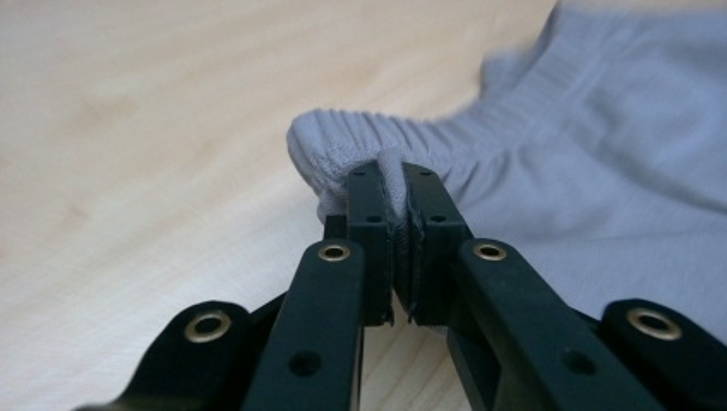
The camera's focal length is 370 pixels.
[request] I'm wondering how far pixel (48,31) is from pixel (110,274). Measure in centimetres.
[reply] ~22.4 cm
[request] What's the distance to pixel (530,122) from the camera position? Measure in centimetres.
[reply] ~23.4 cm
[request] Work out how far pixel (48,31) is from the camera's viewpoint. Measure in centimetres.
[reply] ~27.5 cm
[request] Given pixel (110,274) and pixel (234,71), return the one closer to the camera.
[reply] Pixel (110,274)
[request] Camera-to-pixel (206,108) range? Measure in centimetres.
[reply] ~24.1 cm
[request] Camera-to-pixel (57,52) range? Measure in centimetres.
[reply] ~26.2 cm
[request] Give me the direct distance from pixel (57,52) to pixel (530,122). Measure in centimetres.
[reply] ~32.9 cm
